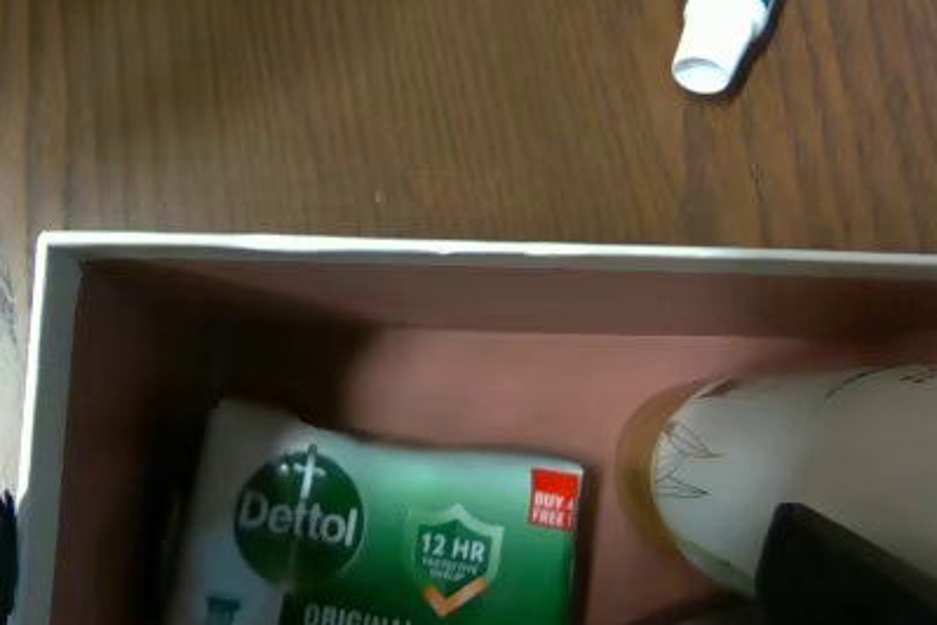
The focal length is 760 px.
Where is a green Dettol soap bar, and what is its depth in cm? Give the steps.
Pixel: (379, 567)
Edge pixels: (185, 529), (570, 593)
Span in the image = √((570 − 185)² + (593 − 529)²) = 390 px
True span ≈ 8.5 cm
Distance = focal length × true span / span in the image = 760 × 8.5 / 390 = 16.6 cm
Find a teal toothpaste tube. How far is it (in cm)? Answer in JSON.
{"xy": [729, 8], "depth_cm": 20.4}
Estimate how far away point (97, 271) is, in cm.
12.4
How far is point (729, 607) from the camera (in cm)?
18.9
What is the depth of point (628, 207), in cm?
21.2
